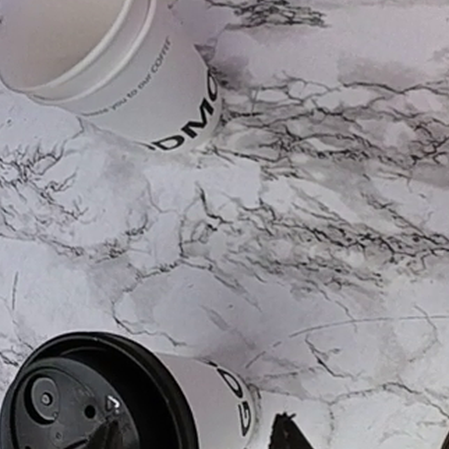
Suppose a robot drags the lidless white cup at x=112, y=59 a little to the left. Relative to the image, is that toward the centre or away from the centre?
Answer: away from the centre
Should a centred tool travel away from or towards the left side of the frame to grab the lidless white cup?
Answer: towards
